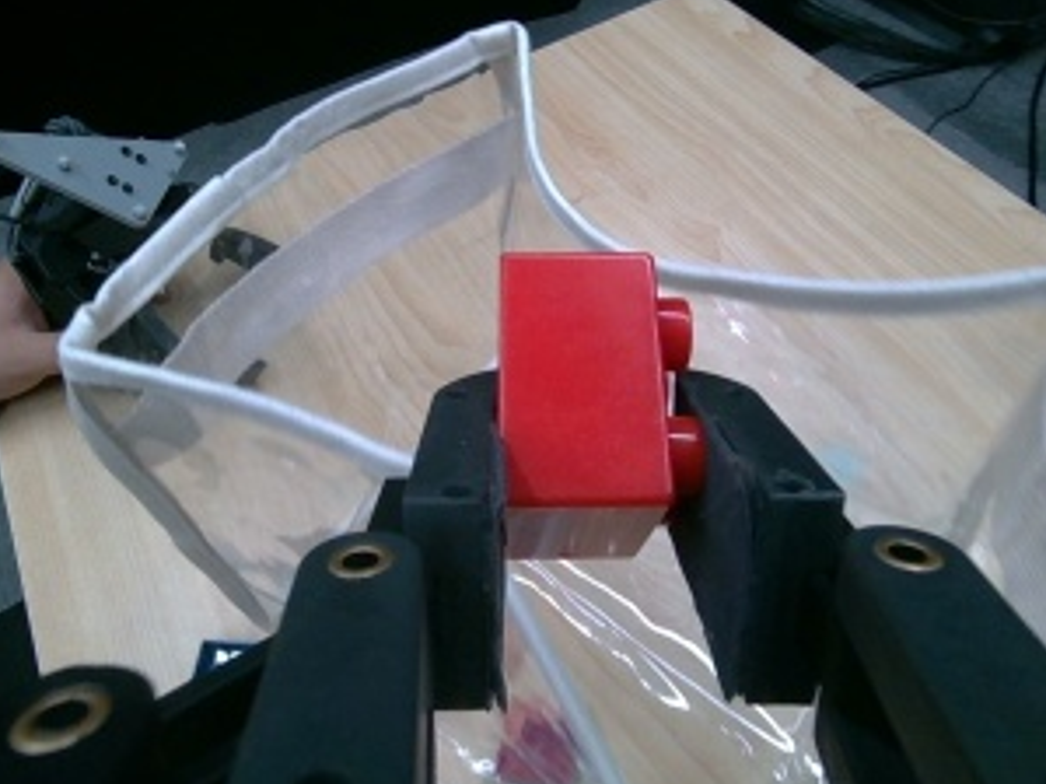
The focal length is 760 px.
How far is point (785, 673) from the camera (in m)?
0.080
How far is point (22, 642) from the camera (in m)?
0.436
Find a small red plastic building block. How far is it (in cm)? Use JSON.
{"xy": [603, 453], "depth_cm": 9.4}
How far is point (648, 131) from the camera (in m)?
0.526
